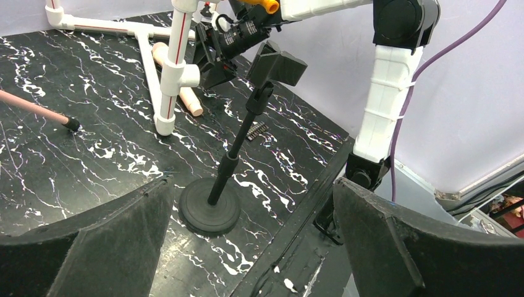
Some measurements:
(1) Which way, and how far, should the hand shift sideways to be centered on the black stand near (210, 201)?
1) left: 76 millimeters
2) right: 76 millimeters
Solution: 1
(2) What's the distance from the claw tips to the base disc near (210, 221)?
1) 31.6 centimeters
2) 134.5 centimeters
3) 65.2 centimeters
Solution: 1
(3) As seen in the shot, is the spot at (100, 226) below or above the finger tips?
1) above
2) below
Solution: 2
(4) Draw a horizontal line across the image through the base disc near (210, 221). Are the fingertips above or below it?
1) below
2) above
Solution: 2
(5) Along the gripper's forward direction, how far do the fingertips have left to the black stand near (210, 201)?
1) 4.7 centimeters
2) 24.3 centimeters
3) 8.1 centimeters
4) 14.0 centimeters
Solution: 4
